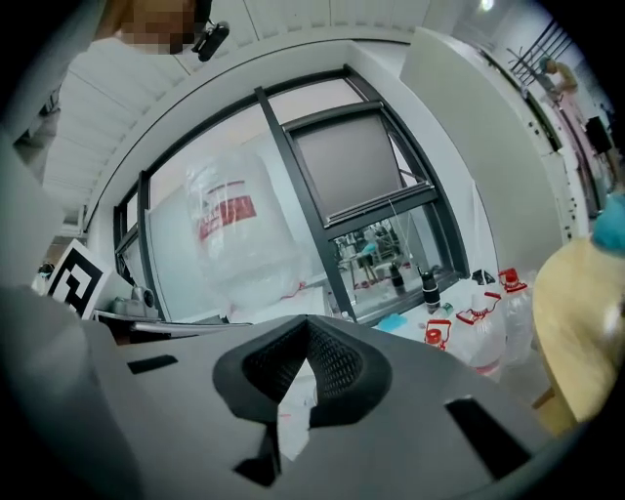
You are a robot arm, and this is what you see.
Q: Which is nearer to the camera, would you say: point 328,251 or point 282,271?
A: point 282,271
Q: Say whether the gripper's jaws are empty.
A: No, they hold something whitish.
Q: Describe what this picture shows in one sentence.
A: A fisheye view from a gripper holding a piece of whitish material in its black jaws, facing a dark-framed window with clear plastic jugs with red caps to the right and a large clear plastic bag with red printing in front of it.
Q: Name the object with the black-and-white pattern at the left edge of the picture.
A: It is a square black-and-white marker tag.
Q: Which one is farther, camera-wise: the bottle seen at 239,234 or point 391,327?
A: point 391,327
